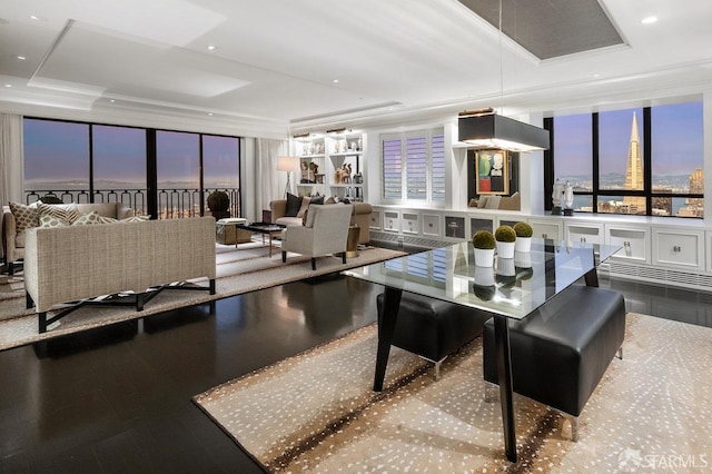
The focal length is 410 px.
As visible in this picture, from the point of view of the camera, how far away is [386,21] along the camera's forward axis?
10.8 ft

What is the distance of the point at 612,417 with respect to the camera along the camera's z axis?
206 centimetres

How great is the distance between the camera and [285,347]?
3.01 m

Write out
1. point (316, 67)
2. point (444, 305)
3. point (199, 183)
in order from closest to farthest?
point (444, 305) → point (316, 67) → point (199, 183)

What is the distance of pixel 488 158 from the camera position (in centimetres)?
709

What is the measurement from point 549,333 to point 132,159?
8541 millimetres

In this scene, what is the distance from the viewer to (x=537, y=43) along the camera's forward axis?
389 cm

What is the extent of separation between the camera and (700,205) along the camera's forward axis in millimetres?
5367

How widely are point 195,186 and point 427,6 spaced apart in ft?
24.3

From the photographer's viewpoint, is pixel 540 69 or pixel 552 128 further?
pixel 552 128

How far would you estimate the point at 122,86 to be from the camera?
6.05 m

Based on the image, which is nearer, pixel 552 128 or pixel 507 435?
pixel 507 435

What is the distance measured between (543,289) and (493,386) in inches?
24.3

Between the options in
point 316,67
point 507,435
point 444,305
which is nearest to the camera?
point 507,435

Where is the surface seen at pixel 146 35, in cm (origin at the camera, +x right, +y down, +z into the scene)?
(-186, -179, 364)

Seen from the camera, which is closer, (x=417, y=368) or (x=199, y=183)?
(x=417, y=368)

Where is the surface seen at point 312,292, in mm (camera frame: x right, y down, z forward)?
(-480, 602, 4488)

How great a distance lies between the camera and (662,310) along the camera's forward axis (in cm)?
380

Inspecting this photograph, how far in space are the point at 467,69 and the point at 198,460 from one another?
450cm

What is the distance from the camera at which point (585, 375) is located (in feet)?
6.37

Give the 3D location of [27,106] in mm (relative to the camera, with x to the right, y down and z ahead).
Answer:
(-5026, -1999, 6277)

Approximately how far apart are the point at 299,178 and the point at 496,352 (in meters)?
8.62

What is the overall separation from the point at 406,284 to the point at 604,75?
4.22 metres
